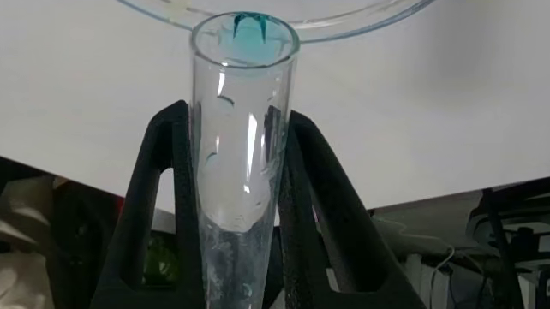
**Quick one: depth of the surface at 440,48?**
The camera is separated from the surface at 440,48 by 0.198 m.

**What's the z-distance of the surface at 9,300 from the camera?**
Measured from the camera, the surface at 9,300 is 0.970 m away.

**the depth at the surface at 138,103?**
The distance from the camera to the surface at 138,103 comes out to 0.291 m.

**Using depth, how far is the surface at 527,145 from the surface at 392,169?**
Straight-line distance, the surface at 527,145 to the surface at 392,169: 0.071 m.

